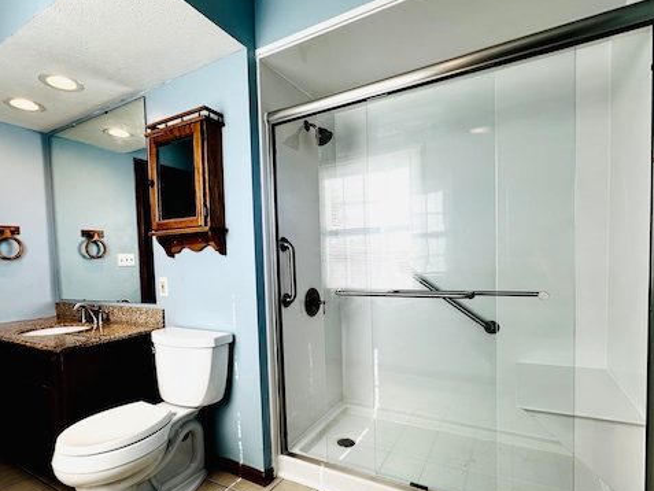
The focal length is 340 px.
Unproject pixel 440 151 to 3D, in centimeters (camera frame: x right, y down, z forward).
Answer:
(67, -54, 211)

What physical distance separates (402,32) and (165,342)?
186 cm

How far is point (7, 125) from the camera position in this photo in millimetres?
2376

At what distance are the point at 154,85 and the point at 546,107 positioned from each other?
2150mm

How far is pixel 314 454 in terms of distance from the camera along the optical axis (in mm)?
1744

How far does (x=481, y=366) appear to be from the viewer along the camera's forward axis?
6.56 feet

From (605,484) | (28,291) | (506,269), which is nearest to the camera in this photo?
(605,484)

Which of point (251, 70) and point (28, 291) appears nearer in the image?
point (251, 70)

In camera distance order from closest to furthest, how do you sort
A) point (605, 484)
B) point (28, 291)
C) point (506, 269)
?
point (605, 484) < point (506, 269) < point (28, 291)

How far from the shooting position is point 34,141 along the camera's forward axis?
2.49 m

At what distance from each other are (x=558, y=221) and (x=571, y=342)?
2.13 feet

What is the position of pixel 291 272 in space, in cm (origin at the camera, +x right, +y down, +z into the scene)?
(-20, 16, 190)

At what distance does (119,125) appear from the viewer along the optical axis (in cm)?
224

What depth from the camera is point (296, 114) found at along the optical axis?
5.70 ft

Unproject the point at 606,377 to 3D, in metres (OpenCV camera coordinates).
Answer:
(1.36, 0.66, 1.64)

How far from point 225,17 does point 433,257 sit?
1.62 metres

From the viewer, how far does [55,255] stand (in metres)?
2.51

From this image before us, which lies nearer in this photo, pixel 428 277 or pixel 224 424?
pixel 224 424

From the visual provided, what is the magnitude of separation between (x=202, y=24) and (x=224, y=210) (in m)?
0.79

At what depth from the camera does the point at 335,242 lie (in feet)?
7.20

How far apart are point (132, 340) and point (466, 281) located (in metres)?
1.95

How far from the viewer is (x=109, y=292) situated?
2.24 meters

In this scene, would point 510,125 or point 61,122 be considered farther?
point 61,122
